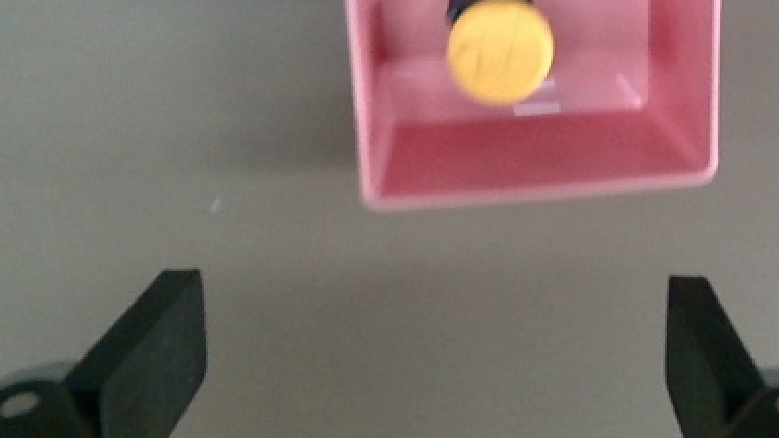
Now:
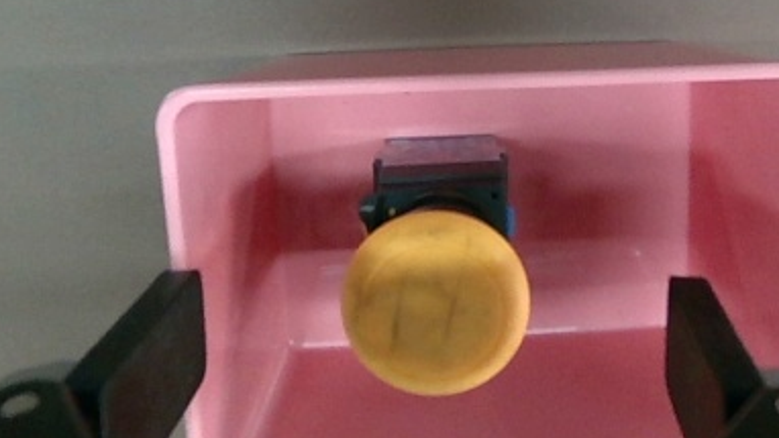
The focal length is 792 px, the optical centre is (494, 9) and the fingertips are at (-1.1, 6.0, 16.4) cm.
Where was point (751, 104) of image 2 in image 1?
out of view
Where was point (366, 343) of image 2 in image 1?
[462, 72]
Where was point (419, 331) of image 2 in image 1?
[492, 64]
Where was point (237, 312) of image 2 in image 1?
[374, 80]
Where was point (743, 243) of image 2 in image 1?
[677, 44]
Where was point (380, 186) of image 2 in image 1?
[456, 0]
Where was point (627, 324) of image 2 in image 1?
[609, 107]
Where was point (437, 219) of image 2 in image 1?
[500, 2]
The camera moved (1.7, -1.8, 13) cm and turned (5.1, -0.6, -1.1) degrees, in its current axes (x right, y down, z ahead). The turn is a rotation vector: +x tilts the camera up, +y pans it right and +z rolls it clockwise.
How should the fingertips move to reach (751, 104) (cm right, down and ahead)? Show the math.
In image 1: out of view, so can't triangulate
Depth by eye ≈ 20.9 cm
Right of the camera = (x - centre x) * depth / focal length = (751 - 494) * 20.9 / 792 = 6.8 cm
Down from the camera = (y - centre y) * depth / focal length = (104 - 9) * 20.9 / 792 = 2.5 cm
Offset = (right, down, depth) - fingertips = (6.8, 2.5, 20.9) - (-1.1, 6.0, 16.4) = (7.9, -3.5, 4.5) cm
Between the fingers? no
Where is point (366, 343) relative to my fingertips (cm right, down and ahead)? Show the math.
In image 1: (462, 72)
Lens distortion: small
Without the rotation = (462, 72) rotated by (-5.1, 0.6, 1.1) degrees = (468, 143)
Disparity in y = 143 - 343 = -200 px
Pixels from centre = 143 - 9 = 134 px
Depth = (focal length * move down - pixels from centre * move ahead) / disparity = (792 * (-1.8) - 134 * 13) / (-200) = (-1425.6 - 1742) / (-200) = -3167.6 / (-200) = 15.8 cm
Right of the camera = (x - centre x) * depth / focal length = (366 - 494) * 15.8 / 792 = -2.6 cm
Down from the camera = (y - centre y) * depth / focal length = (343 - 9) * 15.8 / 792 = 6.7 cm
Offset = (right, down, depth) - fingertips = (-2.6, 6.7, 15.8) - (-1.1, 6.0, 16.4) = (-1.5, 0.7, -0.6) cm
Between the fingers? yes
